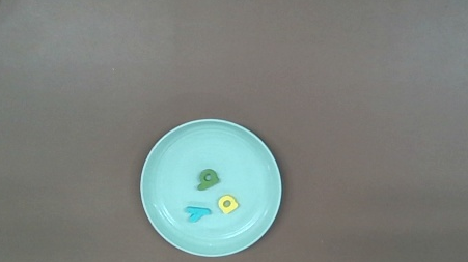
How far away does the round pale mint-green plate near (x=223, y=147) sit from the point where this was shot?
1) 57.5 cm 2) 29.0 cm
1)
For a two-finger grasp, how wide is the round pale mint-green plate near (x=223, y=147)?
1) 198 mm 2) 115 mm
1)
